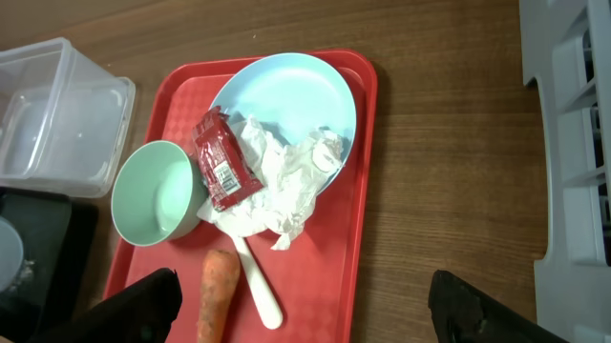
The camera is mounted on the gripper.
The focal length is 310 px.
- left shift needed to align gripper with the red wrapper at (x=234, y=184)?
- yes
- How far to the left or right of where the gripper is pointing is the red tray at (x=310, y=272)?
- right: 0.7 cm
- how far should the hand go to the side and up or down to be in front of the pale blue plate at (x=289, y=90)
- left: 1.7 cm, up: 0.7 cm
- The red wrapper — how far ahead of the fingertips along the approach axis?
- 20.9 cm
